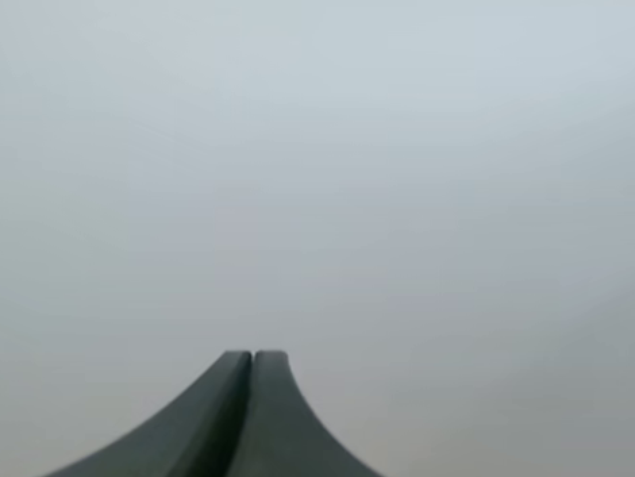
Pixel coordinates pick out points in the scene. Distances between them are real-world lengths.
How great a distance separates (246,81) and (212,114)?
4.3cm

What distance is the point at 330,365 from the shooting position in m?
0.519

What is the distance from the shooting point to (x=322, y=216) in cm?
50.6

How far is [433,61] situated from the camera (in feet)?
1.613

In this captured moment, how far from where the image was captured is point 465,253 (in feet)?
1.687

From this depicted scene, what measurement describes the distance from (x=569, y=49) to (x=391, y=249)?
255mm

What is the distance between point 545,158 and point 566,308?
15.0 centimetres

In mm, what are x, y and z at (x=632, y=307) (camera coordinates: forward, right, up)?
(522, 314, -69)

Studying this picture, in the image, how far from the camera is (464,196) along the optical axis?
0.509m

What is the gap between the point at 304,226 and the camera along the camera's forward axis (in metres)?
0.507

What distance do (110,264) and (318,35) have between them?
291 mm

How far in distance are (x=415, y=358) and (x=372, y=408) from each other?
66 millimetres

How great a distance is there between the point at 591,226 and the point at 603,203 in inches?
0.99

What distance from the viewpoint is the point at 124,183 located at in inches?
19.23

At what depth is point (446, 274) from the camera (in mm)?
515

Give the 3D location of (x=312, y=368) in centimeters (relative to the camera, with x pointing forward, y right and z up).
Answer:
(51.9, -0.5, -12.8)

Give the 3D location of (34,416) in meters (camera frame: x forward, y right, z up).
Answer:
(0.514, -0.282, -0.178)

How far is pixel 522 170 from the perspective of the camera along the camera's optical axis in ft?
1.670
